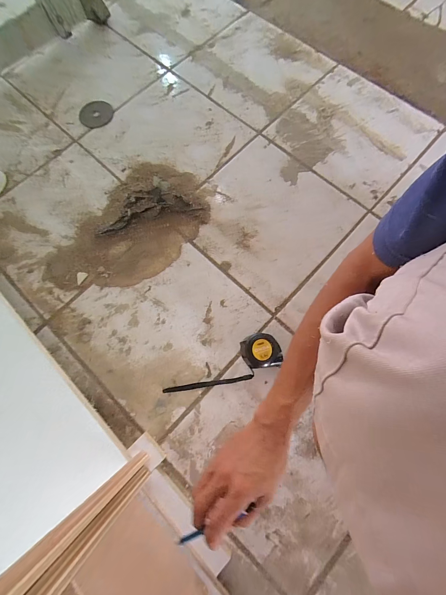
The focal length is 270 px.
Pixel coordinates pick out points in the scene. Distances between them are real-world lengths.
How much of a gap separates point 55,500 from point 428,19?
151.0cm

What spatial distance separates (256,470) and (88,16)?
107.6 cm

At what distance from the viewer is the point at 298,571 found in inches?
15.61

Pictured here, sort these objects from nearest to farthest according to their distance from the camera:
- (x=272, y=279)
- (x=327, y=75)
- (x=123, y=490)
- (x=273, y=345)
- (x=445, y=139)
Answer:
(x=123, y=490) → (x=273, y=345) → (x=272, y=279) → (x=445, y=139) → (x=327, y=75)

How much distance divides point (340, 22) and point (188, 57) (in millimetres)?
404

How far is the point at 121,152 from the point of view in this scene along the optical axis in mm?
608

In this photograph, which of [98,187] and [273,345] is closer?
[273,345]

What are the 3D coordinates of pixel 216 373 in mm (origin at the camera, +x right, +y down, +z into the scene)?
(-11, 134, 473)

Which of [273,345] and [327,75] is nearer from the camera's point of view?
[273,345]

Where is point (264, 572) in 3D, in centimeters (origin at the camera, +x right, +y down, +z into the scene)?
(6.0, 40.1, 39.2)

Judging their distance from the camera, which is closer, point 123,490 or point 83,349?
point 123,490

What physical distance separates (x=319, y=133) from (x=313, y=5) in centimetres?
47.0

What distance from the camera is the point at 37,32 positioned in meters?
0.65

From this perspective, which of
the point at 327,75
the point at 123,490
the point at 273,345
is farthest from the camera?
the point at 327,75

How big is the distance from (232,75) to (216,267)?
20.00 inches

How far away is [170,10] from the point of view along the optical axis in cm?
73.9

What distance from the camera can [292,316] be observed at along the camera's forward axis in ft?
1.63

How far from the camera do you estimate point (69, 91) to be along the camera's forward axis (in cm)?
65.8

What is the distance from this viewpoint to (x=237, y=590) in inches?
15.39

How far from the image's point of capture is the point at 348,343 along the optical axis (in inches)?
4.78

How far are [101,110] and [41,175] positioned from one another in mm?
212

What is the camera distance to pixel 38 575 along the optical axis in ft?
0.60

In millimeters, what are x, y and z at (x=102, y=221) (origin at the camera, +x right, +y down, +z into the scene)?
(-252, -158, 559)
